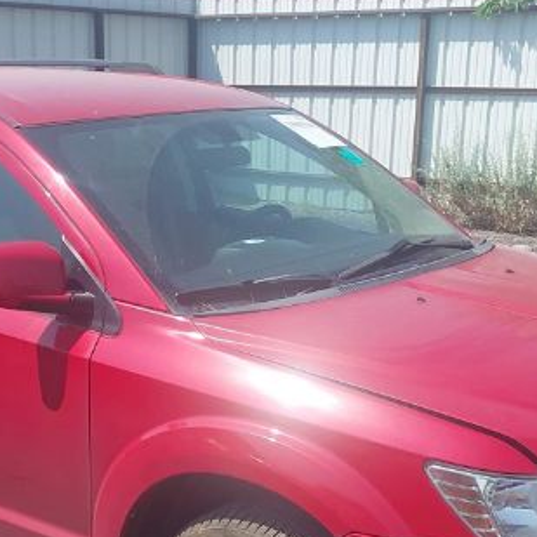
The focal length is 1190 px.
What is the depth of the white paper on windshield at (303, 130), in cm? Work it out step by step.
Endpoints: (270, 116), (346, 146)
Physical size ≈ 31.4 cm
Size in pixels = √((346 - 270)² + (146 - 116)²) = 82 px
Depth = focal length × physical size / size in pixels = 1190 × 31.4 / 82 = 455.7 cm
